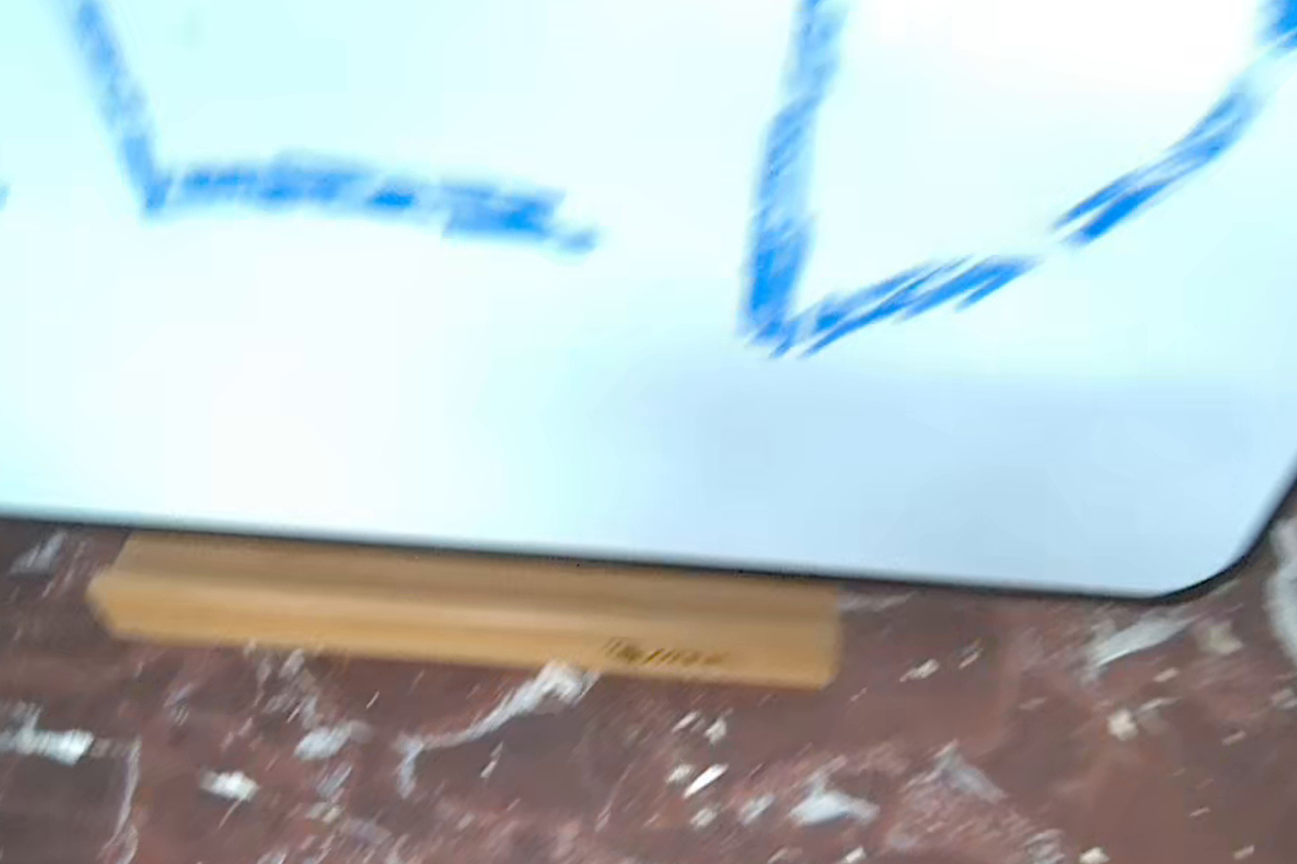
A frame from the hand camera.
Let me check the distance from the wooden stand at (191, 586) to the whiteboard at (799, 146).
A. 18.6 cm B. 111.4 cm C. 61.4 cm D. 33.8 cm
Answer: A
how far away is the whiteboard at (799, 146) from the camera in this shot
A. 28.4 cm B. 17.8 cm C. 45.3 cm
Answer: B
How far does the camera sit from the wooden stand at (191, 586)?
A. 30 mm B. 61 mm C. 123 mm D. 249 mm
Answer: D
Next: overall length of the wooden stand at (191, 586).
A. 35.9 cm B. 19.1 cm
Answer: B
